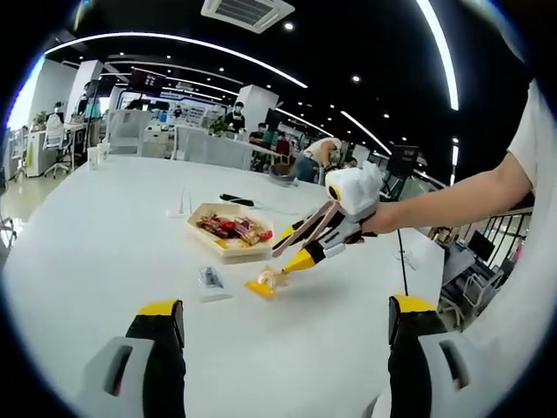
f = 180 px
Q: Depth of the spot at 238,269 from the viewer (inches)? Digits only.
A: 13.1
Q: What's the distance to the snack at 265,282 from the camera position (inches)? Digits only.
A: 12.0
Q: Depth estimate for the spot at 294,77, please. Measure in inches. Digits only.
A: 133.3
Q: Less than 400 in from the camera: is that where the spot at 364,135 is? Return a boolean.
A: true
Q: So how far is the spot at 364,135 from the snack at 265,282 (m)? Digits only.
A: 6.237
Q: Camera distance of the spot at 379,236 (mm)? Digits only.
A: 826
